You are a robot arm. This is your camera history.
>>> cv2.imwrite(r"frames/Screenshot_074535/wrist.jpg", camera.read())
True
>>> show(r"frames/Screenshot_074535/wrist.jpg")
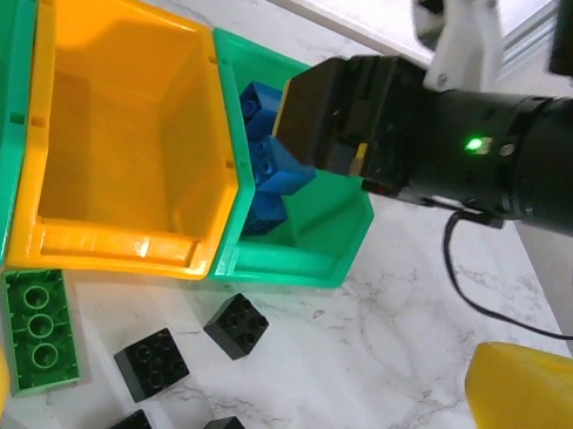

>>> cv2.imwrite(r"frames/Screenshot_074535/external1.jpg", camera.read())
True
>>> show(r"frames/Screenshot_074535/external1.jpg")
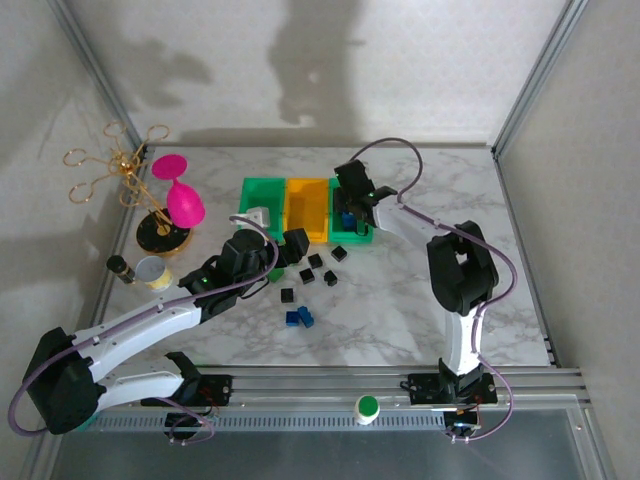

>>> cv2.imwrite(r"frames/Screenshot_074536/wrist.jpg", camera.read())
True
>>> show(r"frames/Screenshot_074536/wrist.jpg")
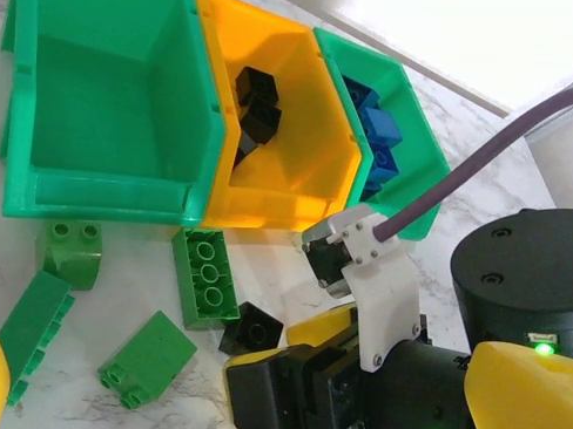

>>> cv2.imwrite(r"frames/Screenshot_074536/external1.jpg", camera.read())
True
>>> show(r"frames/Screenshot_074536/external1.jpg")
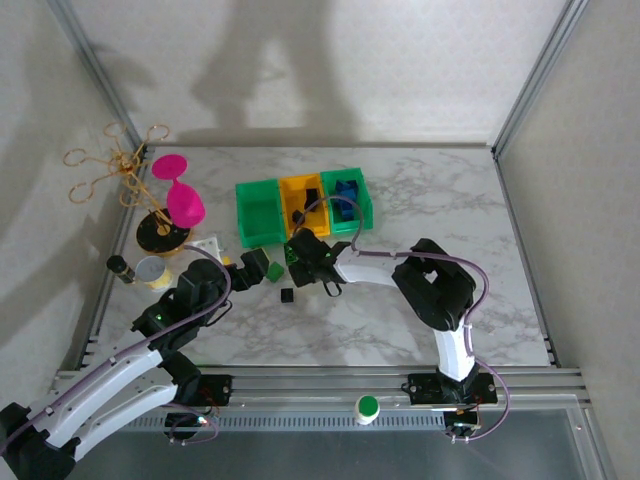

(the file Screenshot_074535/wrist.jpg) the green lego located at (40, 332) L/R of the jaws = Left.
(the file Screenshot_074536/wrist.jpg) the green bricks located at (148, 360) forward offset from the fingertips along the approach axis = 10.6 cm.
